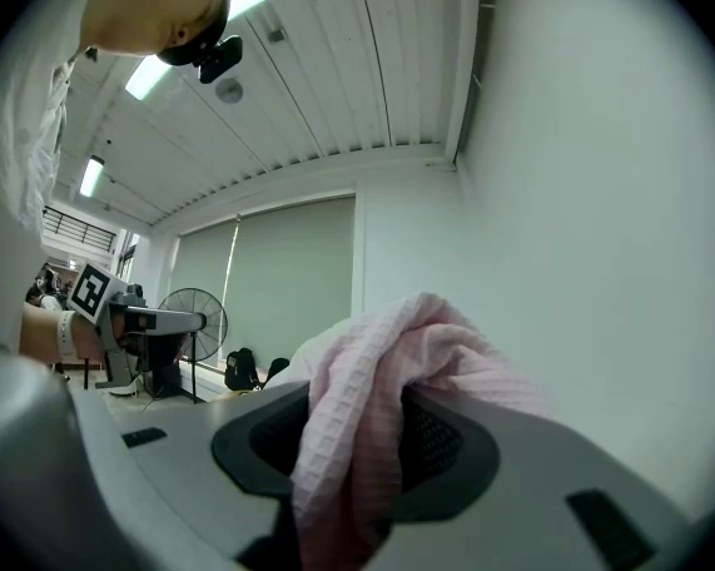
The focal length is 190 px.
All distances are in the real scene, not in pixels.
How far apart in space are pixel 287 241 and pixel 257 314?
0.862 meters

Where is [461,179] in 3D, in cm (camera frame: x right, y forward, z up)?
(90.4, 141.7, 92.5)

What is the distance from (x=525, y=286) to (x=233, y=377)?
2.351 metres

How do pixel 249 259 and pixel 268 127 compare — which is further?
pixel 249 259

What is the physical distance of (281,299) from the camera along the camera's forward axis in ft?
5.995

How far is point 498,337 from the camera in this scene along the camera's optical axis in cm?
101.2

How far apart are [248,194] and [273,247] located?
74.9cm

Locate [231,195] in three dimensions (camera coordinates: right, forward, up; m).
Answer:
(-1.609, 2.027, 1.160)

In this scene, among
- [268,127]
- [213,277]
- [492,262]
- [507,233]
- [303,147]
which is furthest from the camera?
[213,277]

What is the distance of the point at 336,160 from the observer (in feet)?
5.568

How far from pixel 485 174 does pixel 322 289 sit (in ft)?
5.321

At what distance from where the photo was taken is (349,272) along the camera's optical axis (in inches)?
67.53

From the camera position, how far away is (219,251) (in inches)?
87.59

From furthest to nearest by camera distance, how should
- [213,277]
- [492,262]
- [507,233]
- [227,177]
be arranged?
[213,277] > [227,177] > [492,262] > [507,233]

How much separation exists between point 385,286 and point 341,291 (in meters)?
0.440

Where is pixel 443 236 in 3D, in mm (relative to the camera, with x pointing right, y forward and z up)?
(689, 1417, 397)

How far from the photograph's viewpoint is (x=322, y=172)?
171.7 cm

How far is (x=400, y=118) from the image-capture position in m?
1.283

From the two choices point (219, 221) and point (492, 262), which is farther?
point (219, 221)

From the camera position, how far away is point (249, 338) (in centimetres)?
182.4

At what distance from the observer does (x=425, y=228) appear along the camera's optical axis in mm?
1466

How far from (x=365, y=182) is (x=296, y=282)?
118.6 centimetres
